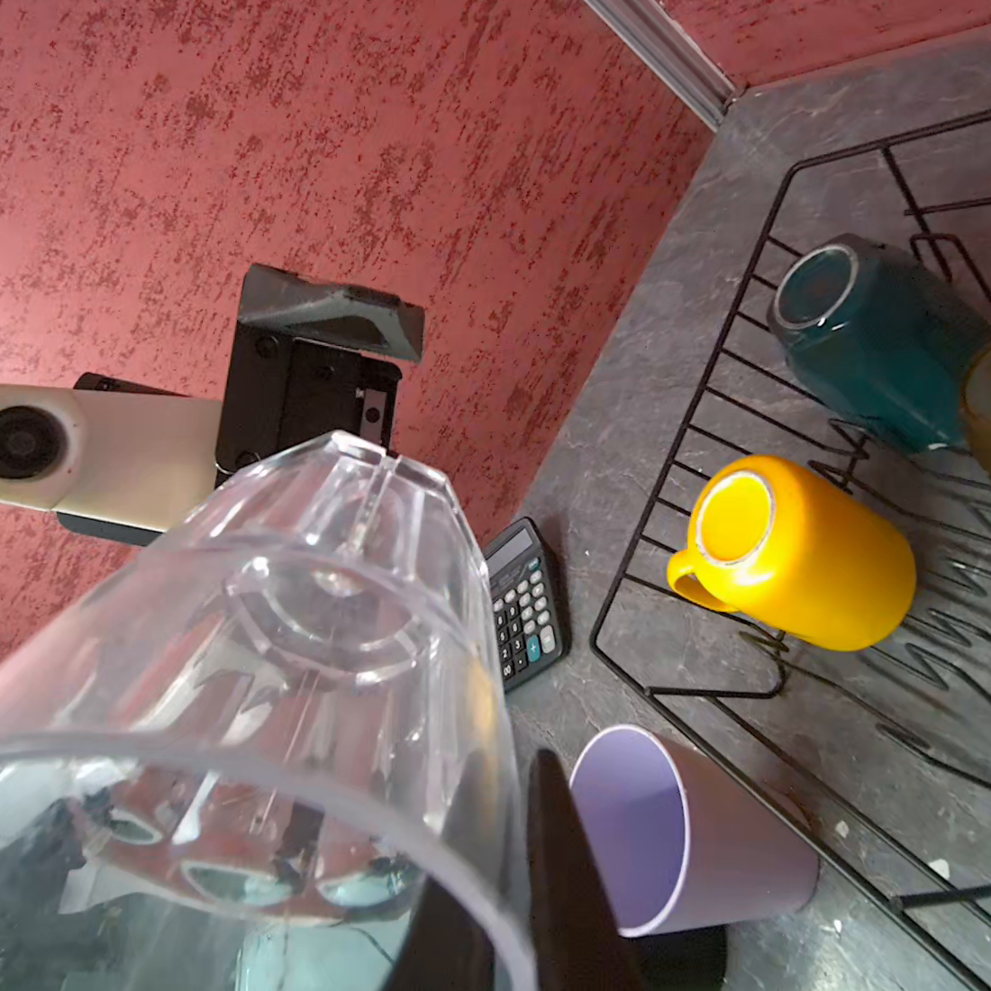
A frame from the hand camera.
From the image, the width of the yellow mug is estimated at 7.4 cm.
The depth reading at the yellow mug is 29.5 cm.
